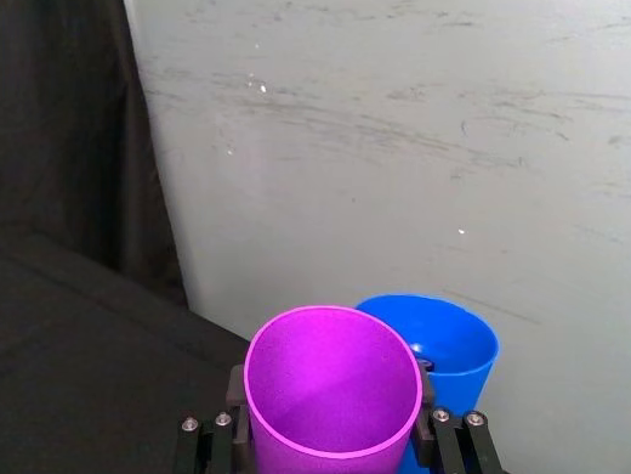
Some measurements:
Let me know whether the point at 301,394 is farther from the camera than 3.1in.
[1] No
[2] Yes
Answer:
2
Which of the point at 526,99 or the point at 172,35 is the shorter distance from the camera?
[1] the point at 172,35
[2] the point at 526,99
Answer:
2
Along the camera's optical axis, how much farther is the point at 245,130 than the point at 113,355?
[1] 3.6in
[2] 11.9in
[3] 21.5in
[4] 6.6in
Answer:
2
